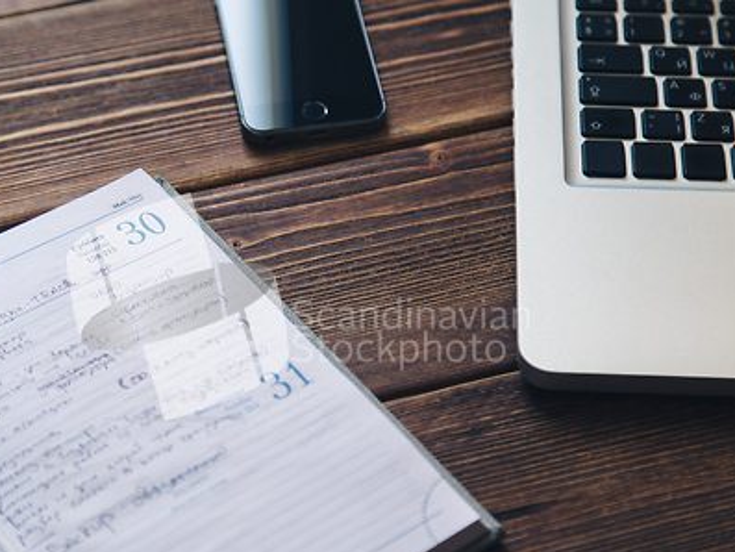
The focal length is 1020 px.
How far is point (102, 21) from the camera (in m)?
0.431
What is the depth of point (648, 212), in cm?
35.5
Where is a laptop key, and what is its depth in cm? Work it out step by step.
Location: (617, 91)
Edges: (580, 89), (656, 93)
Size in pixels = √((656 − 580)² + (93 − 89)²) = 76 px
Real size ≈ 2.8 cm
Depth = focal length × real size ÷ size in pixels = 1020 × 2.8 ÷ 76 = 37.6 cm
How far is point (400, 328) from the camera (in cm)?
36.5
